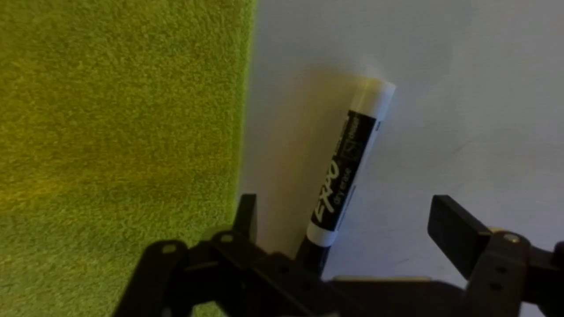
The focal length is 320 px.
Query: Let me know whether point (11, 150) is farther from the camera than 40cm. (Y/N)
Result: N
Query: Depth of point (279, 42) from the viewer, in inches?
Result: 6.4in
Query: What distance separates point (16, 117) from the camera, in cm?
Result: 15.8cm
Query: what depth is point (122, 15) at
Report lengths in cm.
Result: 15.1cm
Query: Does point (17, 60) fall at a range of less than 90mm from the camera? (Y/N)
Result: N
